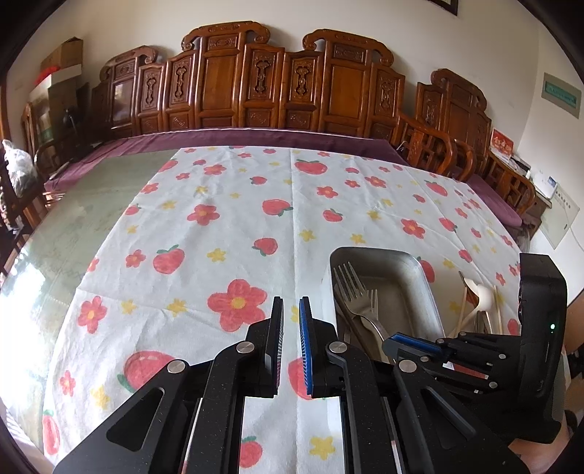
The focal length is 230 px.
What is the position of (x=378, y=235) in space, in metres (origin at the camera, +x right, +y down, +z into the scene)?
(0.146, -0.021, 0.360)

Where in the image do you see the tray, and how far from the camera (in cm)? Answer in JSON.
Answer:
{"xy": [420, 284], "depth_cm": 24.1}

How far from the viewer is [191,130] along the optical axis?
103.4 centimetres

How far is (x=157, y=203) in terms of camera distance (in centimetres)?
37.4

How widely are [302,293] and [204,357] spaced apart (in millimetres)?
138

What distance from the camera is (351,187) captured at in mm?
466

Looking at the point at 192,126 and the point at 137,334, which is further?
the point at 192,126

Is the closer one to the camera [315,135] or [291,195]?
[291,195]

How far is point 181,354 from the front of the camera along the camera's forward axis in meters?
0.20

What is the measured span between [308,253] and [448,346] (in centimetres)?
22.0

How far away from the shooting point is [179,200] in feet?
1.26

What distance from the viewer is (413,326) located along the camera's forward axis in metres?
0.24

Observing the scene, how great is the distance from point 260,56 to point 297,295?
1265mm

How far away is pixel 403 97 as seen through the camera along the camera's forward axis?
975 mm

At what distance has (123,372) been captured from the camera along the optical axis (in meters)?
0.17

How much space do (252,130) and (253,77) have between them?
0.33 meters

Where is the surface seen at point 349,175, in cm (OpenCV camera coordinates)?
(13.9, -17.7, 51.1)

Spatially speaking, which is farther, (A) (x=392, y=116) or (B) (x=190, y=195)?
(A) (x=392, y=116)
